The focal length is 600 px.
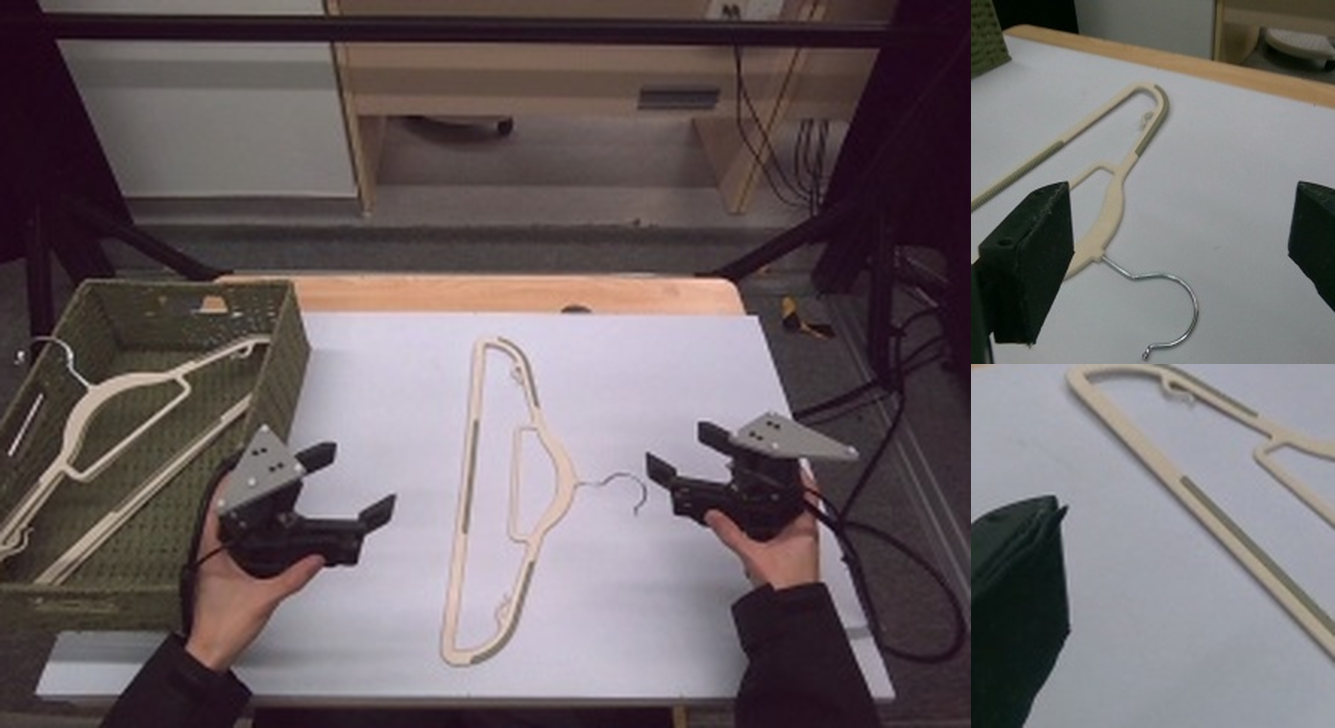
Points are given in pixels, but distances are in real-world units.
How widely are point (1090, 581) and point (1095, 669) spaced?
0.048m

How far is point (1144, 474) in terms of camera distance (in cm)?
34.2

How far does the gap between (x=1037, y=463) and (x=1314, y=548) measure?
0.165 m

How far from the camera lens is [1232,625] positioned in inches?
10.57

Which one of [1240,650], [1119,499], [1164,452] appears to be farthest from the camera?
[1164,452]

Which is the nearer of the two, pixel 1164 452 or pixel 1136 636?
pixel 1136 636

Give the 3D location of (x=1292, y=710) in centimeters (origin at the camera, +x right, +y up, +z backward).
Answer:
(5.6, -6.6, -23.9)

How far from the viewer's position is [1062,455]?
0.357 metres

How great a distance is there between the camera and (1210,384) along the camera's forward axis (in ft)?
1.330

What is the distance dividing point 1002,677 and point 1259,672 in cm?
18.5

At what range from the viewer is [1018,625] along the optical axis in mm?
86

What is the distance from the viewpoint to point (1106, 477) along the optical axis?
13.47 inches

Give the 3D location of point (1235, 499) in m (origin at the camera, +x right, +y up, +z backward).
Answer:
(0.046, 0.026, -0.324)

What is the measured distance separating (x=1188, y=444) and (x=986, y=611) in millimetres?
294

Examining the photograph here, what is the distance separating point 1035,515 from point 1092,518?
227 millimetres

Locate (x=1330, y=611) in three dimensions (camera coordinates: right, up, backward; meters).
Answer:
(0.082, -0.030, -0.270)

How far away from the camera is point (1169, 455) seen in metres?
0.353

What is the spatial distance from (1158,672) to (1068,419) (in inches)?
7.53

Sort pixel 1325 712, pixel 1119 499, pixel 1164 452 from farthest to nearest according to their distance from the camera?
pixel 1164 452 → pixel 1119 499 → pixel 1325 712

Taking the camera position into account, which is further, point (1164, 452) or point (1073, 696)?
point (1164, 452)

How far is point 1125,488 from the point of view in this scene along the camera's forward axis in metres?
0.335

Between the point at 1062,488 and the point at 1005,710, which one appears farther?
the point at 1062,488

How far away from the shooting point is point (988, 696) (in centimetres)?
7.9
